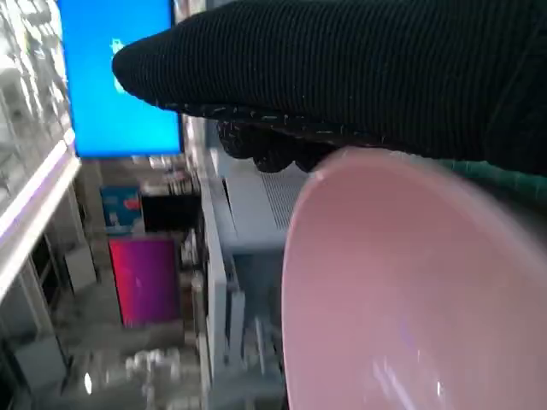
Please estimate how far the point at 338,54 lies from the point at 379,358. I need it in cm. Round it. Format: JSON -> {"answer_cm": 15}
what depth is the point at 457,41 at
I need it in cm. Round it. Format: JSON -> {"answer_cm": 4}
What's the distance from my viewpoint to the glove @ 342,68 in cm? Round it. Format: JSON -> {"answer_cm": 5}
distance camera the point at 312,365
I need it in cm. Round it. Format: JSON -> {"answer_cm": 17}
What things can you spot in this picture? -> A pink dish, a black ribbed glove-like gripper, lit screens and bright lights.
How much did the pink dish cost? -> I can't tell its price from the photo.
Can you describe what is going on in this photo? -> A black, ribbed, glove-like gripper is at a smooth pink dish in the foreground. Behind it is a blurry indoor space with bright lights and lit screens, and the whole view appears turned on its side.
